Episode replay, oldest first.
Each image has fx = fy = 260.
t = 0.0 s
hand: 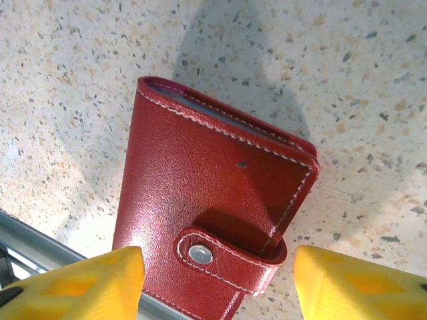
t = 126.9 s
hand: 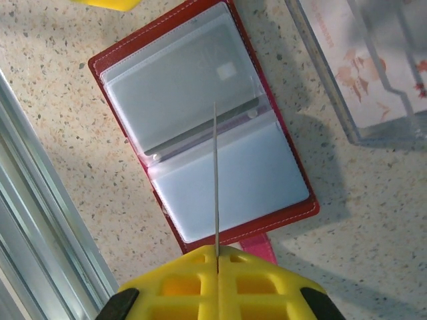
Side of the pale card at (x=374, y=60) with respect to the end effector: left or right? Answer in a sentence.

From the hand's current position, the pale card at (x=374, y=60) is to the right.

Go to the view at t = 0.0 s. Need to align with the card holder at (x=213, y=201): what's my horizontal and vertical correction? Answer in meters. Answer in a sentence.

To line the gripper up with the card holder at (x=213, y=201), it should move 0.002 meters to the left and 0.017 meters up.

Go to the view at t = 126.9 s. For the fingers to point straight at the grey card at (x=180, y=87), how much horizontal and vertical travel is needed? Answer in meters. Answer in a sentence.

In the wrist camera view, aligning the jaws with the grey card at (x=180, y=87) takes a move of 0.023 meters to the left and 0.041 meters up.

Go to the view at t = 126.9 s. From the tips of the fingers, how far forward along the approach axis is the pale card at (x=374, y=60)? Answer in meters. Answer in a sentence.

The approach-axis offset between the TCP and the pale card at (x=374, y=60) is 0.073 meters.

